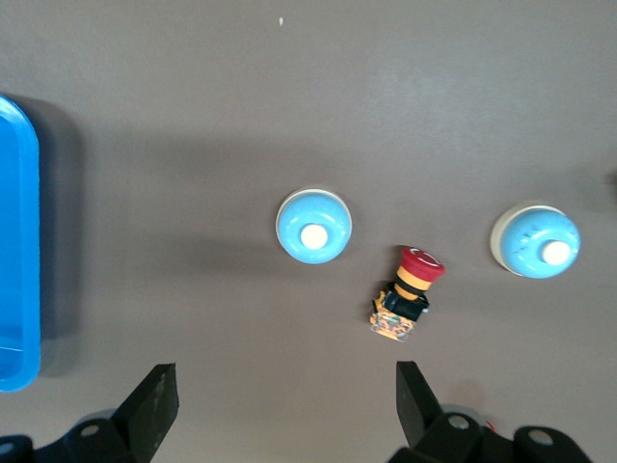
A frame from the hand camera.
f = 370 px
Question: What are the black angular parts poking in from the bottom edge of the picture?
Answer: Robot gripper fingers

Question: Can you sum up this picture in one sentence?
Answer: Two blue domes with white buttons and a small red-topped object lie on a grey surface, with a blue tray at the left edge and black gripper fingers at the bottom.

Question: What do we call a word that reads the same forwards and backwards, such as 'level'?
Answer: A palindrome

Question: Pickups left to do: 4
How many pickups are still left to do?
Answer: There are 4 pickups left to do.

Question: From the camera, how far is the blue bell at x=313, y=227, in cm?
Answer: About 28.4 centimetres

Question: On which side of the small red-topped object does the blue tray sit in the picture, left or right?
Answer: Left

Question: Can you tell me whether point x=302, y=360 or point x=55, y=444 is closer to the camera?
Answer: Point x=55, y=444

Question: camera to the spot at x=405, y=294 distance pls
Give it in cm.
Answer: About 31.7 centimetres

